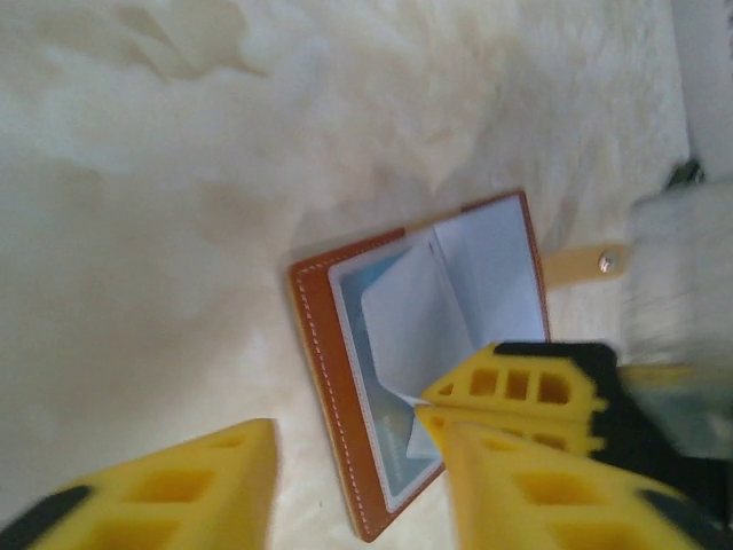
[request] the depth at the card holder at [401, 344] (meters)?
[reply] 0.173 meters
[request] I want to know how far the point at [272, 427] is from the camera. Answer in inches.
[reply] 3.4 inches
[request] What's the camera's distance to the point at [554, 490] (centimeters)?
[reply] 7.2 centimeters
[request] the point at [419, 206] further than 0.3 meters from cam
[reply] no
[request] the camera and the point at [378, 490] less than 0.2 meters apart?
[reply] yes
